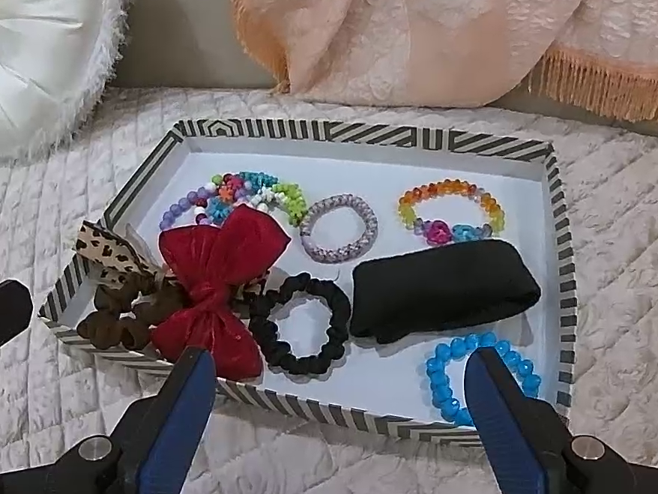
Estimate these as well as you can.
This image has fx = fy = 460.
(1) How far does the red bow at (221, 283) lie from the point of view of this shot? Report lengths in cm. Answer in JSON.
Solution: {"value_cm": 27.2}
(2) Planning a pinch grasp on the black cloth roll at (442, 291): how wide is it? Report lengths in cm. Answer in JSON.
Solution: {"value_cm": 5.0}
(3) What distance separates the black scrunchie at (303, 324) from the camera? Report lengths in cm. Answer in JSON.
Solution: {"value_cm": 28.3}
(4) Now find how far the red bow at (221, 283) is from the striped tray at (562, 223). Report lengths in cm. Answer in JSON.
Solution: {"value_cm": 21.9}
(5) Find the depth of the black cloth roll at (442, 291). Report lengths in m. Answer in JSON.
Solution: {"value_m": 0.253}
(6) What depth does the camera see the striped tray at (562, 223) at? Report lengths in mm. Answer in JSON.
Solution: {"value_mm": 274}
